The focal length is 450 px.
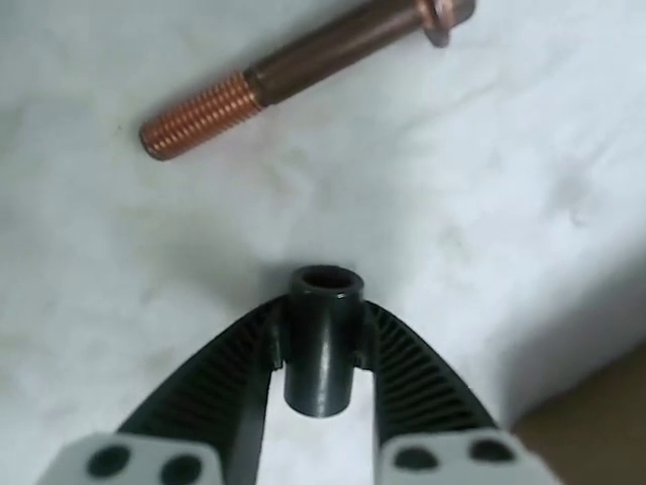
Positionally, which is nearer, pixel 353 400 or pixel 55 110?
pixel 55 110

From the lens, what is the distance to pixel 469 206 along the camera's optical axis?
0.12 meters

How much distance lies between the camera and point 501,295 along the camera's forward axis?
124 mm

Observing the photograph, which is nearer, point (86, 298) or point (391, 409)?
point (391, 409)

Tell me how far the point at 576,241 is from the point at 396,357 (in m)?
0.06

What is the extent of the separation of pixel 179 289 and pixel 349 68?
6.9 centimetres

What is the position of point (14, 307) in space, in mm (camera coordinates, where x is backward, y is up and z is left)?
(-116, -16, 80)

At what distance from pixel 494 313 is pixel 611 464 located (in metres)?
0.05

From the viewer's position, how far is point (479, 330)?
0.13 metres

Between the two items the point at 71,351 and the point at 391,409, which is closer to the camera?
the point at 391,409

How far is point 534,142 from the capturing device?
11.0 cm

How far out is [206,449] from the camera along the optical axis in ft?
0.25

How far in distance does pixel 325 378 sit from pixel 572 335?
7.1 cm

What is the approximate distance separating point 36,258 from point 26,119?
0.111 feet

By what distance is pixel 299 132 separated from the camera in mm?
106

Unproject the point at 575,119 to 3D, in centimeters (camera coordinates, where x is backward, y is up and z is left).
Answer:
(-10.9, 2.9, -5.8)

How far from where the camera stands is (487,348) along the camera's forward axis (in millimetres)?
128

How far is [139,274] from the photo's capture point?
0.381ft

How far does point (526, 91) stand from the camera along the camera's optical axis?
106 mm

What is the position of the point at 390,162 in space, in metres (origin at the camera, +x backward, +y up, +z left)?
(-0.110, 0.019, -0.014)

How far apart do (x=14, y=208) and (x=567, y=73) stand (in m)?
0.13
